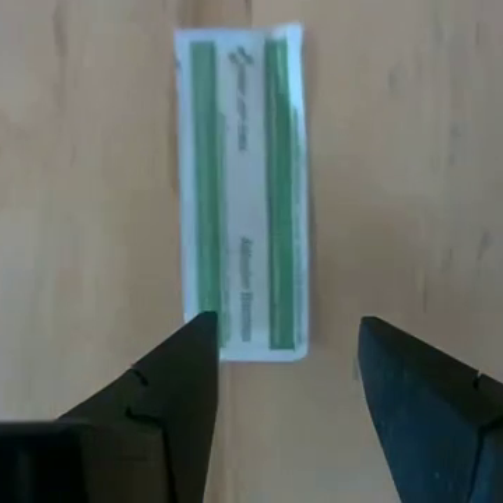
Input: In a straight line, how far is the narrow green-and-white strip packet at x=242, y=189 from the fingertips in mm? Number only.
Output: 43
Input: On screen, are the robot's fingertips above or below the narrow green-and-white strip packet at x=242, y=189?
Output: below
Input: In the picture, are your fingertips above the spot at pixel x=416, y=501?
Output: yes
